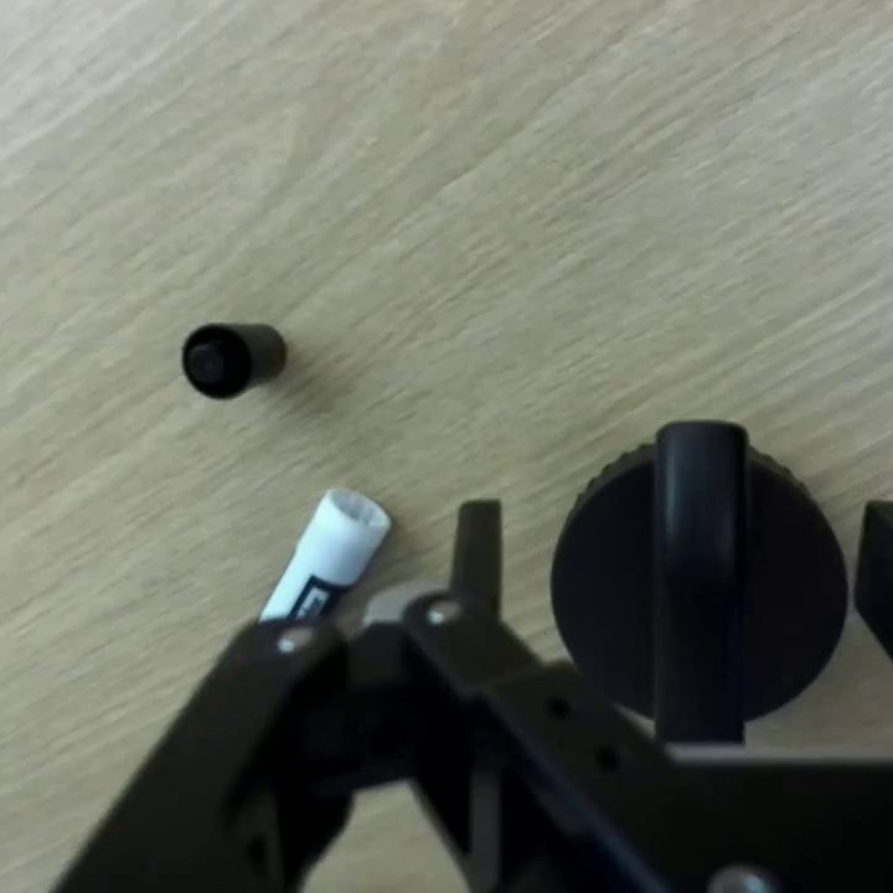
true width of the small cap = 17 millimetres
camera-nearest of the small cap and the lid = The lid
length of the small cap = 27 millimetres
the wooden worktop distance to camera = 228 millimetres
